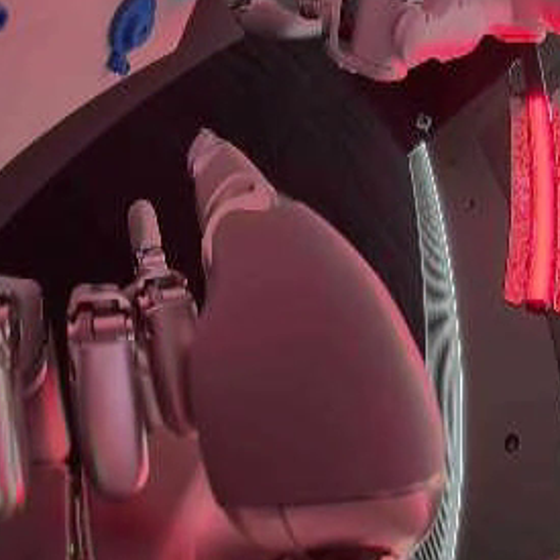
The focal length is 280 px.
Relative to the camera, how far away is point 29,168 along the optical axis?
0.205m

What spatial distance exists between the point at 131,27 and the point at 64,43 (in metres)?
0.080

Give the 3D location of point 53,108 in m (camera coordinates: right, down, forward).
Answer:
(-0.208, -0.130, 0.178)

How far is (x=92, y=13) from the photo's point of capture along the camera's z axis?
5.85 inches

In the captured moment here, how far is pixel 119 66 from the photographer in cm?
21.9

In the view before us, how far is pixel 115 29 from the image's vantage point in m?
0.183

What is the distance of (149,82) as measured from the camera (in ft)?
1.223

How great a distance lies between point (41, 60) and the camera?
0.129 m

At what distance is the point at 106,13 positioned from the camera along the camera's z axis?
0.165 m

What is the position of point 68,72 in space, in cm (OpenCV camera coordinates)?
(-18.5, -15.2, 16.8)

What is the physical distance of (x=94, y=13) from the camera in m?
0.151

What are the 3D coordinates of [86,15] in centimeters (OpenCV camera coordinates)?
(-15.0, -17.6, 14.3)

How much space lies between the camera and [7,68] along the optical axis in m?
0.101
